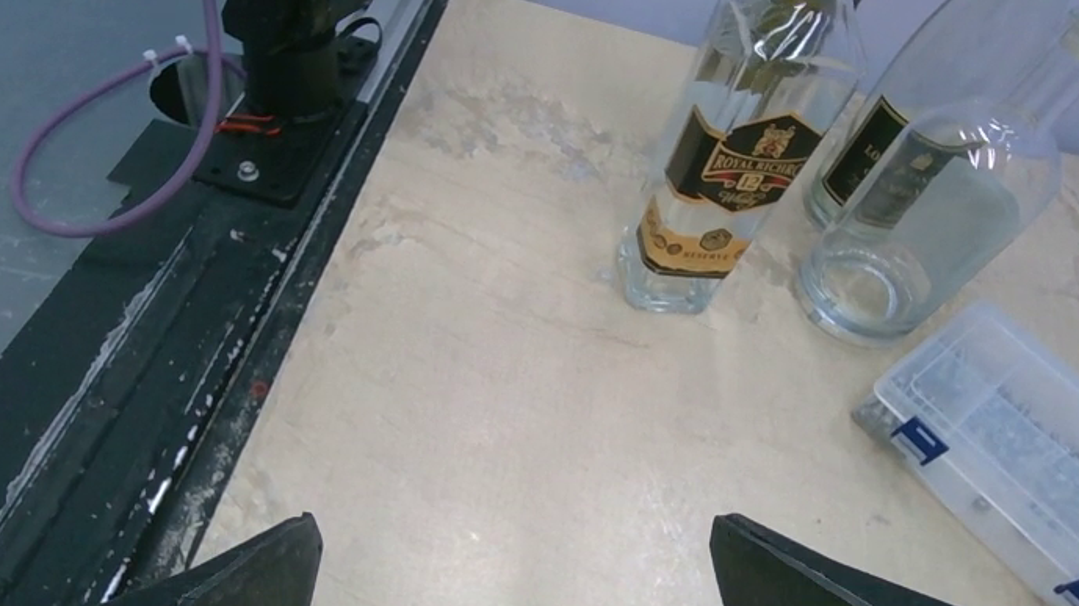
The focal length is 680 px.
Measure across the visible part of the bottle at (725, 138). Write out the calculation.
Physical span ≈ 7.1 cm
Edge pixels: (674, 118), (799, 168)
Span in pixels = √((799 - 674)² + (168 - 118)²) = 135 px
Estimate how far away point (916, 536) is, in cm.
40.8
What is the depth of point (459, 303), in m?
0.444
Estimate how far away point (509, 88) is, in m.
0.584
